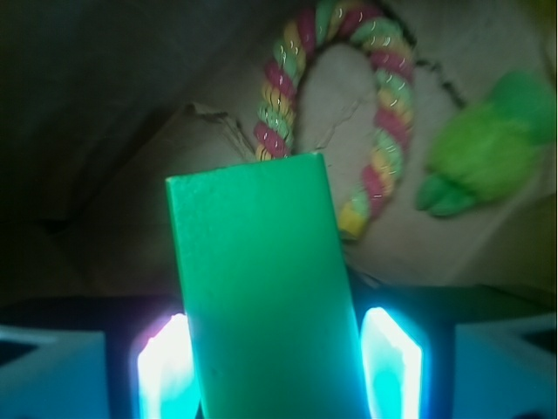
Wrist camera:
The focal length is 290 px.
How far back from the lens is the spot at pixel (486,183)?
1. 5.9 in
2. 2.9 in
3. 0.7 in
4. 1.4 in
1
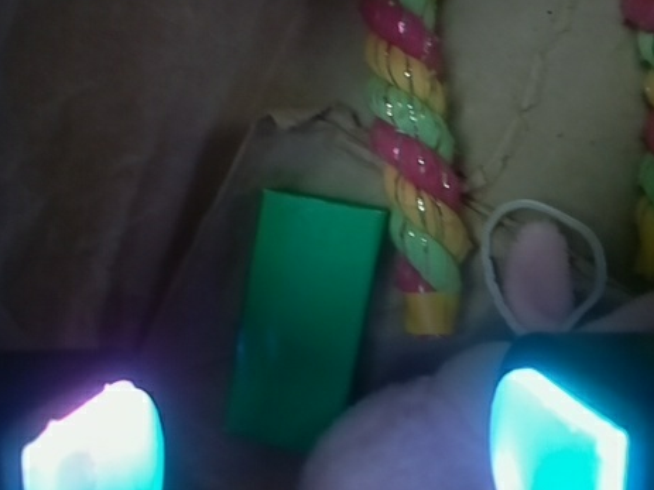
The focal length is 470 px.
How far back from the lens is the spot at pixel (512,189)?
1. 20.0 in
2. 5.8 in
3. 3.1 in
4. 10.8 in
2
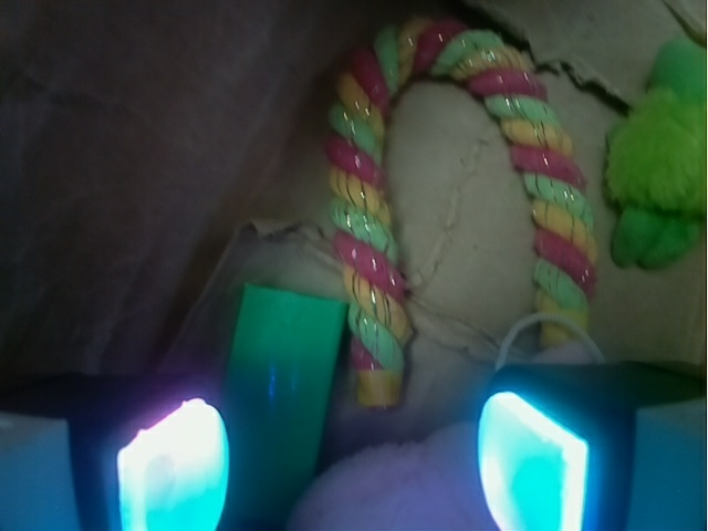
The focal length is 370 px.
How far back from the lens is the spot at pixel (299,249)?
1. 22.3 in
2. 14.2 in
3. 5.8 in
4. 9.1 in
3
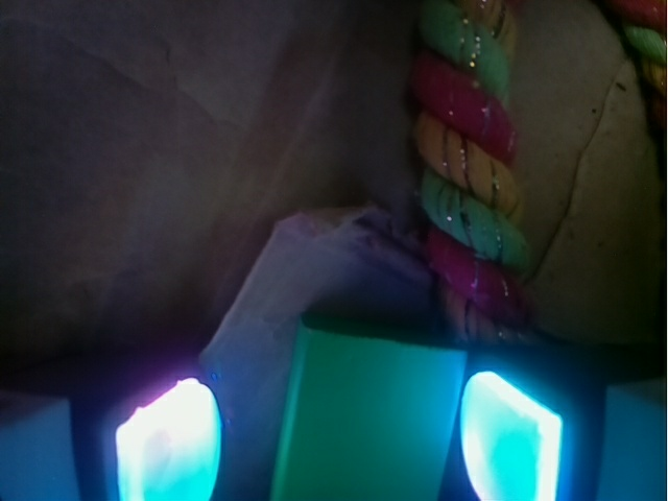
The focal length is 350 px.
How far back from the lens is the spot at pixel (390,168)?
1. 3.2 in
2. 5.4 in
1
